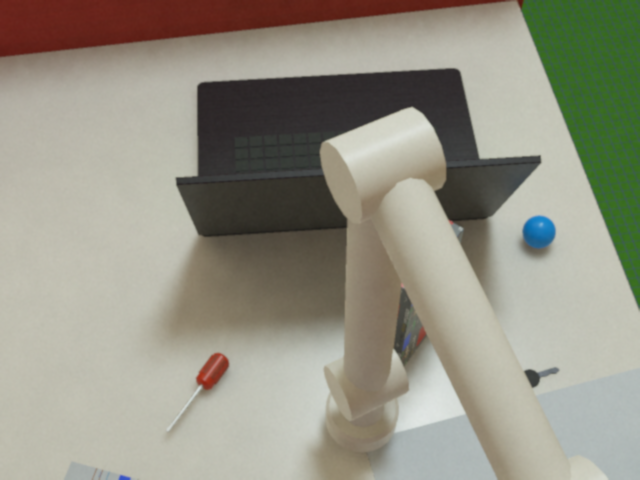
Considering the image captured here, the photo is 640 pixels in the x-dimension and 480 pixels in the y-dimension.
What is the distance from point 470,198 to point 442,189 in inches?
2.40

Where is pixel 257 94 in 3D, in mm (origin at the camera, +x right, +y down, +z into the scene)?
(-84, -195, 1198)

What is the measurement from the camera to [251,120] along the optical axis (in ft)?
3.850

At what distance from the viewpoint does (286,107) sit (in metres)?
1.186

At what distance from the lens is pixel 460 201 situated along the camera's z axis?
3.327 feet

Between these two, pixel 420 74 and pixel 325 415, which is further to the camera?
pixel 420 74

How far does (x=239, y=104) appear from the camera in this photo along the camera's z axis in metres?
1.188

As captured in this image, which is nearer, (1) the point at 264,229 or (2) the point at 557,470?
(2) the point at 557,470

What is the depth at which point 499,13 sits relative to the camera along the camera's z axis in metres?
1.299

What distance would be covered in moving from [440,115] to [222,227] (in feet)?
1.106

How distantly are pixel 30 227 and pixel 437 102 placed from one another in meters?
0.547

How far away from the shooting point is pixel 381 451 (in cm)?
94.6

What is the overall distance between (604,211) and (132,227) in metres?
1.450

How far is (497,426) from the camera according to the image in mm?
553

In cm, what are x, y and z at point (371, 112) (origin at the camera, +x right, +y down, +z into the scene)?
(6.8, -16.8, 118.2)

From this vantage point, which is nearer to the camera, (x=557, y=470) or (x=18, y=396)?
(x=557, y=470)

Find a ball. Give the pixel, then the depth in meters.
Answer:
[539, 231], 1.055 meters

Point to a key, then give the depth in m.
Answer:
(538, 375), 0.993 m

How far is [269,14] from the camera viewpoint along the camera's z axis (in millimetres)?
1259
